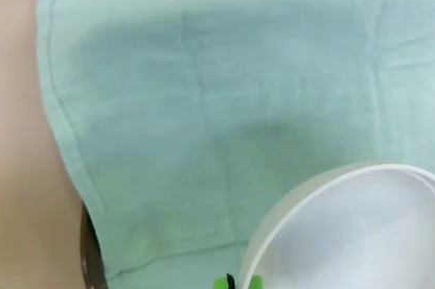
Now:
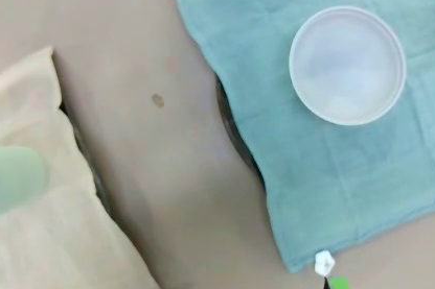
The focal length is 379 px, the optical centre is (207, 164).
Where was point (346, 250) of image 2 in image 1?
out of view
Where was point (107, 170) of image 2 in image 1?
out of view
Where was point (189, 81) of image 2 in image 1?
[45, 183]
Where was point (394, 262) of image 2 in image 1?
out of view
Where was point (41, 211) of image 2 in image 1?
out of view
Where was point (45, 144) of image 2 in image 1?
out of view
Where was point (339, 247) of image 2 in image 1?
out of view
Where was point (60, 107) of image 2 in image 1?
out of view
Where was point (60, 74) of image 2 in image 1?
out of view
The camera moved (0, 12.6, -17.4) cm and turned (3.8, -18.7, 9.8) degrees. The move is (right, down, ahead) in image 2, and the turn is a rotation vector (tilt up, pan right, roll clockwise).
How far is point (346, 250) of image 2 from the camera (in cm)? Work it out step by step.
Same point in image 1: out of view, so can't triangulate
Depth ≈ 39.1 cm
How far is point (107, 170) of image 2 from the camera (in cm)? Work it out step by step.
Same point in image 1: out of view, so can't triangulate
Depth ≈ 41.5 cm
